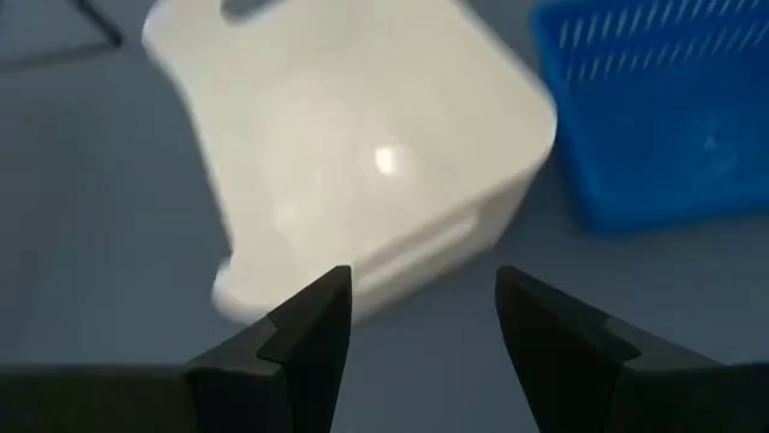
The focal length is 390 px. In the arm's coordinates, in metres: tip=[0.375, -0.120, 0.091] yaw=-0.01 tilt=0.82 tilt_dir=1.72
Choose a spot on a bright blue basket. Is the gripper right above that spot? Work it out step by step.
Bright blue basket: at (655, 65)
Spot straight below the gripper: (440, 341)
Offset right in the image ≈ 0.134 m
Offset up in the image ≈ 0.146 m
Image right, in the arm's axes = (cos(yaw), sin(yaw)) = (cos(-0.01), sin(-0.01)) = (1.000, -0.010)
Image up, in the arm's axes = (-sin(yaw), cos(yaw)) = (0.010, 1.000)
Move = offset right * image right + offset up * image up = 0.134 * (1.000, -0.010) + 0.146 * (0.010, 1.000) = (0.135, 0.145) m
Target = tip + move = (0.375, -0.120) + (0.135, 0.145) = (0.510, 0.025) m
Distance to move = sqrt(0.135^2 + 0.145^2) = 0.198 m
Lined up (within 0.02 m)? 0.198 >= 0.02, so no
